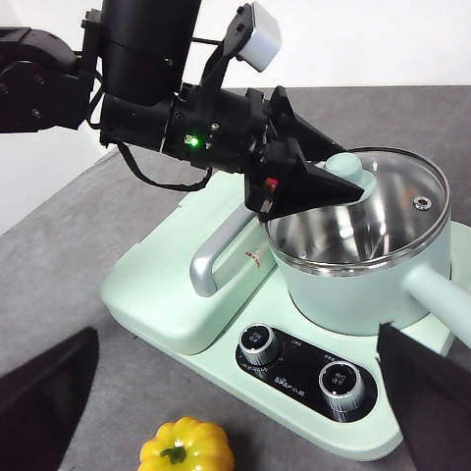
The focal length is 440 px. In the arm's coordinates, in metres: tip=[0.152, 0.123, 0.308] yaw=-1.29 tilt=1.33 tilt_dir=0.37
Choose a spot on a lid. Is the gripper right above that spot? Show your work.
Lid: at (309, 249)
Where the gripper would land: below the picture
Offset right in the picture ~ 0.010 m
Offset up in the picture ~ 0.223 m
Picture right, in the arm's axes = (cos(yaw), sin(yaw)) = (cos(-1.29), sin(-1.29)) = (0.277, -0.961)
Picture up, in the arm's axes = (-sin(yaw), cos(yaw)) = (0.961, 0.277)
Move = offset right * picture right + offset up * picture up = 0.010 * (0.277, -0.961) + 0.223 * (0.961, 0.277) = (0.217, 0.052) m
New position = tip + move = (0.152, 0.123) + (0.217, 0.052) = (0.369, 0.175) m
Length of the move = sqrt(0.217**2 + 0.052**2) = 0.223 m
Lined up (within 0.02 m)? 0.223 >= 0.02, so no
